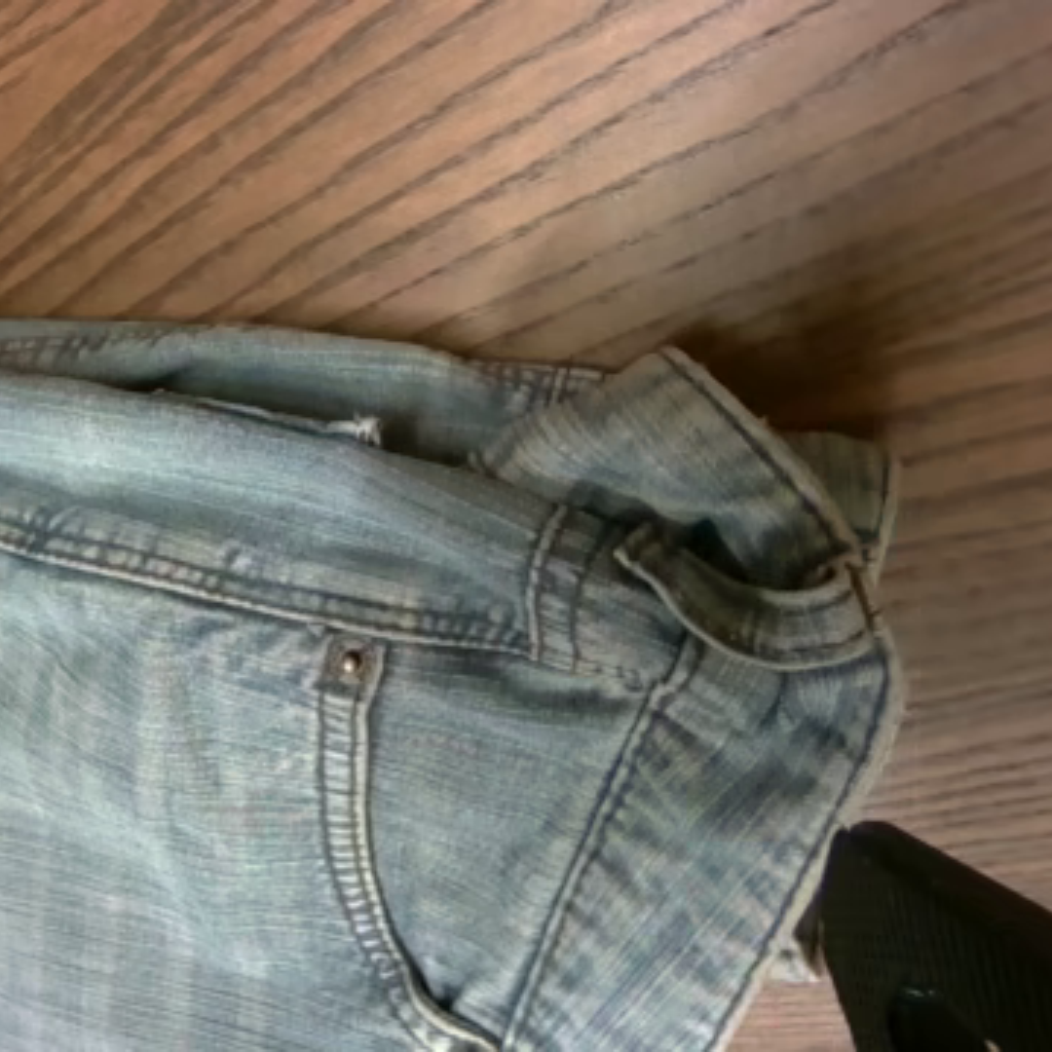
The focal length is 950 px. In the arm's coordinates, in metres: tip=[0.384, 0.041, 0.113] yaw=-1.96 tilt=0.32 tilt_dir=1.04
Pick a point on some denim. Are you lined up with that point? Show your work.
Denim: pixel (357, 641)
Where the gripper would land: (567, 513)
Error right in the image ~ -0.042 m
Error up in the image ~ -0.034 m
Image right, in the arm's axes = (cos(yaw), sin(yaw)) = (cos(-1.96), sin(-1.96)) = (-0.379, -0.925)
Image up, in the arm's axes = (-sin(yaw), cos(yaw)) = (0.925, -0.379)
Move = error right * image right + error up * image up = -0.042 * (-0.379, -0.925) + (-0.034) * (0.925, -0.379) = (-0.016, 0.052) m
New position = tip + move = (0.384, 0.041) + (-0.016, 0.052) = (0.368, 0.093) m
Length of the move = sqrt((-0.016)**2 + 0.052**2) = 0.054 m
Lined up (within 0.02 m)? 0.054 >= 0.02, so no
